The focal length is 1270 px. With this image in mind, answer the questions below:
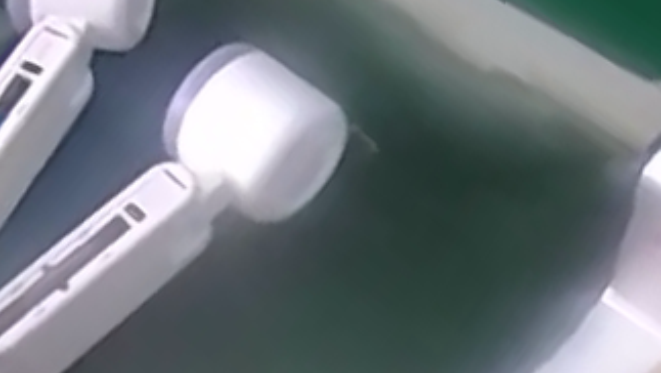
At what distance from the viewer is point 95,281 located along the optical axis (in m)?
0.466

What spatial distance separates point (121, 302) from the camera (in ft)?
1.586

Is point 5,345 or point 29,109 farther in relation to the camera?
point 29,109

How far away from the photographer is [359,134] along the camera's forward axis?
0.535 m

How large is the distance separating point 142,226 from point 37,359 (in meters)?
0.062

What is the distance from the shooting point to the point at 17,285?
1.492 ft

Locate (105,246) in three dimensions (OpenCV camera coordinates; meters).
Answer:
(-0.083, 0.022, 0.465)

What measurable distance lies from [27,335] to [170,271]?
0.205ft

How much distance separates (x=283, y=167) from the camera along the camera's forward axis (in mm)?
503

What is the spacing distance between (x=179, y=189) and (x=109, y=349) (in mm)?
69

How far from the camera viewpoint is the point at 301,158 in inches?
19.97

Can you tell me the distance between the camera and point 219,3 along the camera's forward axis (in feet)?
2.006

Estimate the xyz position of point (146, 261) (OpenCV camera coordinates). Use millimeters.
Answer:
(-70, 28, 480)

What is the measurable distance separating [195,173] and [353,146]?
82 millimetres

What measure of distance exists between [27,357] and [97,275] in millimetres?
39

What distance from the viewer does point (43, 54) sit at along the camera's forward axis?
51.1 cm

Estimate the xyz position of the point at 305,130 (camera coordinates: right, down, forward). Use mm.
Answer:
(-10, -22, 501)

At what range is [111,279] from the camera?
47.2 centimetres

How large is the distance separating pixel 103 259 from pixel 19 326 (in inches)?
1.51
